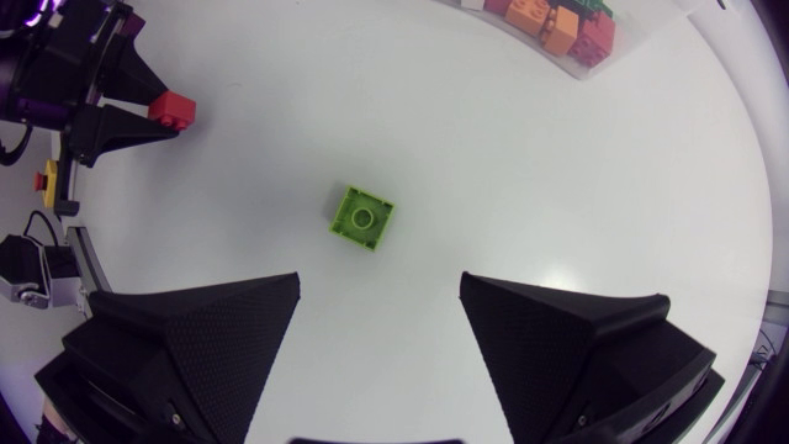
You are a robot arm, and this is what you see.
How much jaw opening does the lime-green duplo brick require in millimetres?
I'd estimate 31 millimeters.
